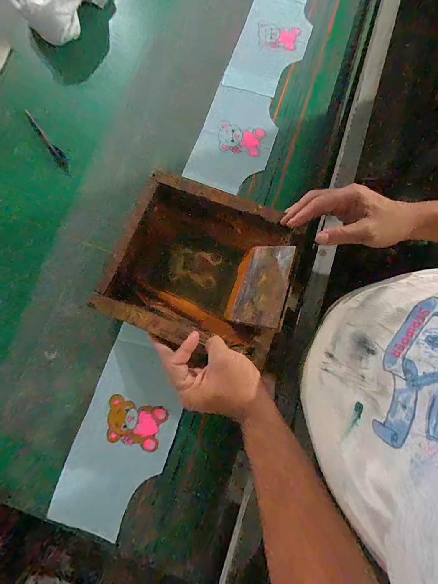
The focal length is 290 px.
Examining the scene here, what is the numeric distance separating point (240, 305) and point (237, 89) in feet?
1.334

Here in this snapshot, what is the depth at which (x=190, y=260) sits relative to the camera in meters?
0.469

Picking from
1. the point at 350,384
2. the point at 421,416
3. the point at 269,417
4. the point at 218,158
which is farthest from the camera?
the point at 218,158

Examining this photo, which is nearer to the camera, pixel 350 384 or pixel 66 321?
pixel 350 384

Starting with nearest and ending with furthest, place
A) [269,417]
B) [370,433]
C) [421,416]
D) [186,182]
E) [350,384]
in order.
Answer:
[421,416] → [370,433] → [350,384] → [269,417] → [186,182]

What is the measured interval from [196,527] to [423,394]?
0.347m

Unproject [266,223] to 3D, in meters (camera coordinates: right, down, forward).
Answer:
(0.077, -0.110, 0.428)

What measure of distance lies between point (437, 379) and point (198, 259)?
340 millimetres

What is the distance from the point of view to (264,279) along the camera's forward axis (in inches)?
16.15

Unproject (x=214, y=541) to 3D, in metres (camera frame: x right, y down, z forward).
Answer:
(-0.001, 0.310, 0.413)

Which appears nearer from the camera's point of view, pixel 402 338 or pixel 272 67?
pixel 402 338

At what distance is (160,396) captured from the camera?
45.9 centimetres

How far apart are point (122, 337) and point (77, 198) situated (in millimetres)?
262

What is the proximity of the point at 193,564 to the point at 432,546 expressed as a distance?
308mm

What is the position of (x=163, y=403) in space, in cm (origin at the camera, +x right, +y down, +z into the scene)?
(-7.7, 15.8, 45.8)

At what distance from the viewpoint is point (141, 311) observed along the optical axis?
0.425 metres

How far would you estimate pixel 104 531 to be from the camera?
17.85 inches

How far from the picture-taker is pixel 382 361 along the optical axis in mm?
273

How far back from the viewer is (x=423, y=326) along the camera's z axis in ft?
0.841

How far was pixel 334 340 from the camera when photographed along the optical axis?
13.29 inches

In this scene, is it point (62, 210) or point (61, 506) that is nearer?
point (61, 506)

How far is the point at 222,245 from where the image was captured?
0.461 metres

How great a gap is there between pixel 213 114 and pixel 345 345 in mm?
451
